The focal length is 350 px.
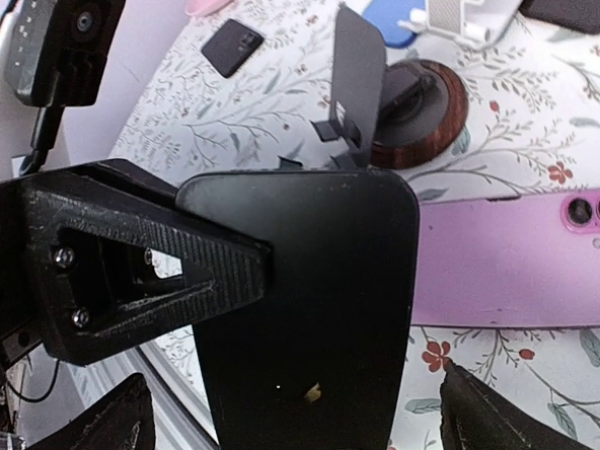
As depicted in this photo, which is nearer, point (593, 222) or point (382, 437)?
point (382, 437)

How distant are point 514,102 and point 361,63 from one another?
10.3cm

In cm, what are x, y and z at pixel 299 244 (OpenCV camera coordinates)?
(0.0, 0.5, 9.6)

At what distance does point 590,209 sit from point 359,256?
0.137 metres

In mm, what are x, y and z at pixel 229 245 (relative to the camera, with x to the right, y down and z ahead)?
(-19, 6, 91)

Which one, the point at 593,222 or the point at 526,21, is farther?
the point at 526,21

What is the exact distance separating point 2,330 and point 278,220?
9.9cm

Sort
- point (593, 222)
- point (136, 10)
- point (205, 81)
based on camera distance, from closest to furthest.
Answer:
1. point (593, 222)
2. point (205, 81)
3. point (136, 10)

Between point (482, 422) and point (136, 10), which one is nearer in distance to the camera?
point (482, 422)

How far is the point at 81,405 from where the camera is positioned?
1.188ft

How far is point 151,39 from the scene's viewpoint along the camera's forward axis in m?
0.625

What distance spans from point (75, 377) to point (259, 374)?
458 mm

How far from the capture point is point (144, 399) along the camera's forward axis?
0.292 feet

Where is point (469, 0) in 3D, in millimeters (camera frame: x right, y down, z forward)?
(110, -143, 171)

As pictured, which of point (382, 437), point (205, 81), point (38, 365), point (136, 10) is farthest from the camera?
point (136, 10)

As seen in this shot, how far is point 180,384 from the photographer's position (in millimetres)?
271

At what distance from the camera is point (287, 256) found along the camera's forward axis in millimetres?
97

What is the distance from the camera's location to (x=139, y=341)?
3.79 inches

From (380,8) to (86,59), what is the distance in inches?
10.65

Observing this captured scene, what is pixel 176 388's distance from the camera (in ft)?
0.894

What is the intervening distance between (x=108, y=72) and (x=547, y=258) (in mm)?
755

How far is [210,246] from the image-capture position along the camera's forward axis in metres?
0.090

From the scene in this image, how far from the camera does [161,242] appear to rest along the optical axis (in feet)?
0.289
